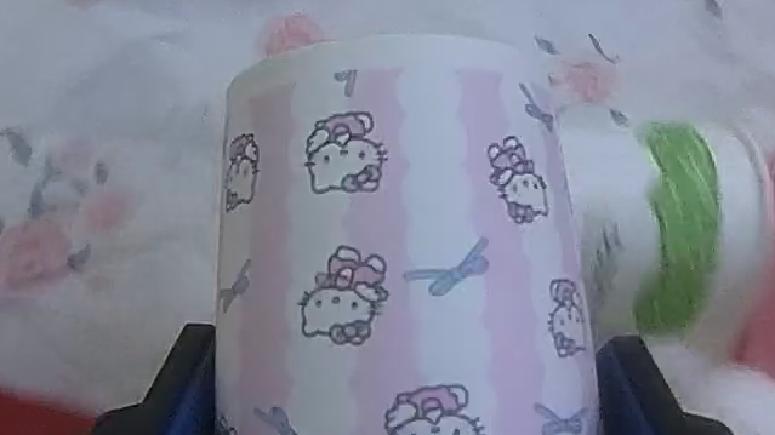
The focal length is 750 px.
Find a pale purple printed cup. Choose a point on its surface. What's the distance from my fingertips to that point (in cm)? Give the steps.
Where the fingertips would meet: at (409, 353), depth ≈ 13.1 cm
Pale purple printed cup: at (409, 431), depth ≈ 8.4 cm
Ahead = object depth − fingertip depth = 8.4 − 13.1 = -4.7 cm
Right of the fingertips ≈ 0.0 cm
Down from the fingertips ≈ -0.2 cm
Total distance = √(ahead² + right² + down²) = √((-4.7)² + 0.0² + (-0.2)²) = 4.7 cm
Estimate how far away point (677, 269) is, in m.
0.190
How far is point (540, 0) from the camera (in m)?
0.261
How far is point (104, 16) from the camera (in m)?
0.210
